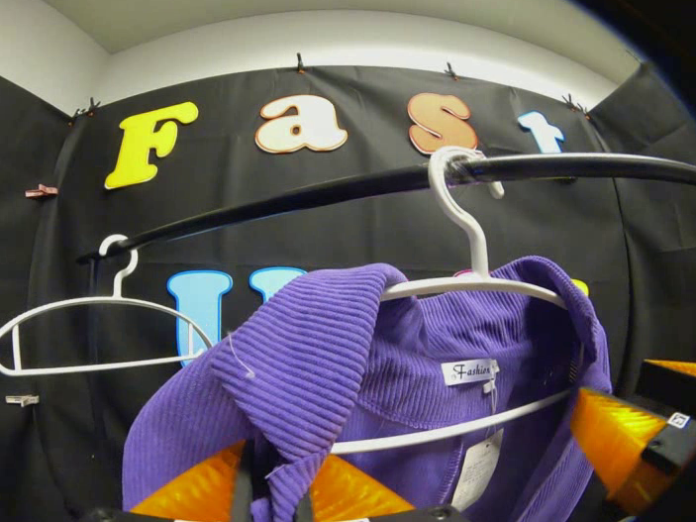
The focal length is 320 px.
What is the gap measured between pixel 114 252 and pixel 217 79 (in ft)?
2.75

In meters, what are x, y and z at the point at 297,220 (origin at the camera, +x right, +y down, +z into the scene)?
(-0.111, -0.105, 0.703)

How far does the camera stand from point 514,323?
0.700 ft

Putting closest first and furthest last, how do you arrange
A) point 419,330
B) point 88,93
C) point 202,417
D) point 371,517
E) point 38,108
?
1. point 371,517
2. point 202,417
3. point 419,330
4. point 38,108
5. point 88,93

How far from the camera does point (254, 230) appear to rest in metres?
0.69

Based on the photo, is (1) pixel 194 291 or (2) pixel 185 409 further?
(1) pixel 194 291

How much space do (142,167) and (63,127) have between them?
0.53 m

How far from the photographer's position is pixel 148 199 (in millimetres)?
690

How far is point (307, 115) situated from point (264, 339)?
0.83 meters

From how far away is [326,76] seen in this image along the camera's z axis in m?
0.84

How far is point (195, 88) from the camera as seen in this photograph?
799mm

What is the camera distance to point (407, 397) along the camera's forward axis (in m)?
0.16

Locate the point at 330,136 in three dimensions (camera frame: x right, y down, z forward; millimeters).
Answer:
(-30, -369, 770)

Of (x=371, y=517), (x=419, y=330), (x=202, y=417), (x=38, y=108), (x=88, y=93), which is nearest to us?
(x=371, y=517)

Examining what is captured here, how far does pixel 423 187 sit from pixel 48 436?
3.752ft

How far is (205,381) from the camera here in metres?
0.12

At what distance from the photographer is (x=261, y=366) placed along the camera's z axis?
0.10 m

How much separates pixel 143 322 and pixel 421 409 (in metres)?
0.69

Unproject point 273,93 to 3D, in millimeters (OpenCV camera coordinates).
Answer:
(-182, -569, 803)

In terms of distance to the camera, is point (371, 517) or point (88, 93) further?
point (88, 93)

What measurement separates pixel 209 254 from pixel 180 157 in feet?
1.09

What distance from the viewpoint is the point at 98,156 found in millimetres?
710

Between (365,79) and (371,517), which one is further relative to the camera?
(365,79)
